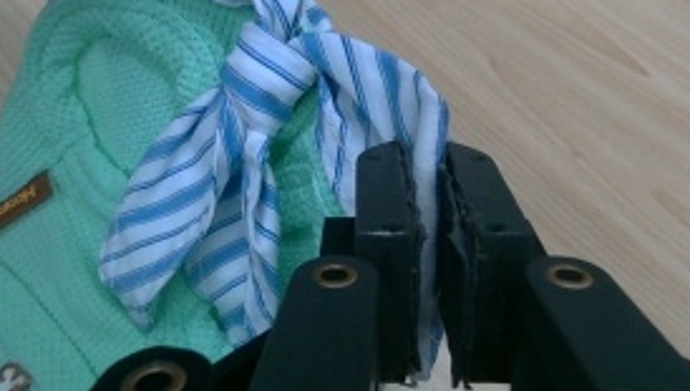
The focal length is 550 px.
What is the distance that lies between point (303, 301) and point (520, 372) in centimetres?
3.2

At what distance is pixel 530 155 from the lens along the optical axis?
222 millimetres

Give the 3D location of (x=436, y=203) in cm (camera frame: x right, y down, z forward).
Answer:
(1.6, 0.1, 9.2)

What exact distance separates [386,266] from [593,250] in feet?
0.52

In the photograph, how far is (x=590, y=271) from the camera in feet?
0.23

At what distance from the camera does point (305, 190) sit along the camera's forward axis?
0.12m

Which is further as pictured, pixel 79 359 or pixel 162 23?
pixel 79 359

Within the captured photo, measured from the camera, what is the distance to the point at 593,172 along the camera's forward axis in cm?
22.0

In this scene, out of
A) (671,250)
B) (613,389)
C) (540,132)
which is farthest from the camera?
(540,132)

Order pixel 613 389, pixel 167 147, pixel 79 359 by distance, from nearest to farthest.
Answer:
pixel 613 389 → pixel 167 147 → pixel 79 359

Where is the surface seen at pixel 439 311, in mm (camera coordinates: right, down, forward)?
(15, 19, 90)

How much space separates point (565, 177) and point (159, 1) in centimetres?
16.6

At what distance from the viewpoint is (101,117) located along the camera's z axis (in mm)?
157

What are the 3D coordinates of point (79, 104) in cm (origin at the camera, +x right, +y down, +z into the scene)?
(-7.7, -2.7, 16.2)

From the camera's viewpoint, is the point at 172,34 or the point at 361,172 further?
the point at 172,34

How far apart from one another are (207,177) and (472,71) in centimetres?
15.9

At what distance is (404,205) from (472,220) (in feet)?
0.03

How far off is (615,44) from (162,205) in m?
0.23

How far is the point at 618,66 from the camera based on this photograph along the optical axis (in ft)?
0.81

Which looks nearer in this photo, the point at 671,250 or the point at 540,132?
the point at 671,250

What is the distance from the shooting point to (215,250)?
0.425ft

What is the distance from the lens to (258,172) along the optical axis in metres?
0.11

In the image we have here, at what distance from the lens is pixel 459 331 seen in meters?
0.08
